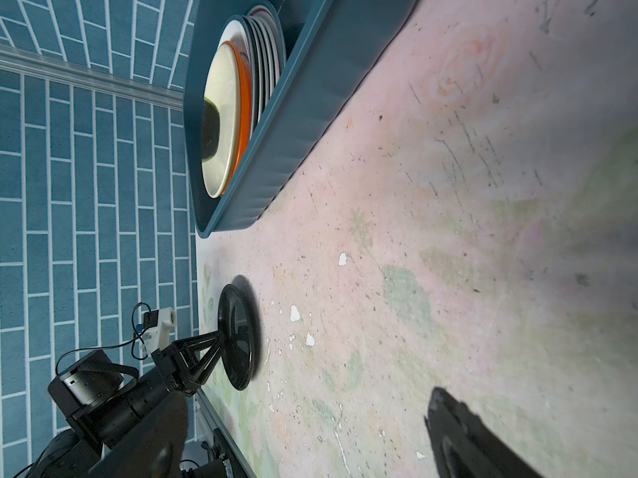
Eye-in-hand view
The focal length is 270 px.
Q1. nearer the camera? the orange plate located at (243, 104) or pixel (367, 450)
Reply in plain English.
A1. pixel (367, 450)

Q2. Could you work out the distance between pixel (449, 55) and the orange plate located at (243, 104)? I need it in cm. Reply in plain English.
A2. Somewhere around 17.6 centimetres.

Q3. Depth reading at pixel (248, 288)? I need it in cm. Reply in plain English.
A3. Depth: 40.2 centimetres.

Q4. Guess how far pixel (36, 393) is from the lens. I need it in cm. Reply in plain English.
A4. The camera is 52.2 centimetres from pixel (36, 393).

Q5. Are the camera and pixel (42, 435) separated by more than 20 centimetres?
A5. yep

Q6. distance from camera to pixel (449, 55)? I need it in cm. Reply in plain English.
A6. Around 16.4 centimetres.

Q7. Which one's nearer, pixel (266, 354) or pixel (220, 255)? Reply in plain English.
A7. That would be pixel (266, 354).

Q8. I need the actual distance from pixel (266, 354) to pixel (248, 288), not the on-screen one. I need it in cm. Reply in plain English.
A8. About 9.7 centimetres apart.

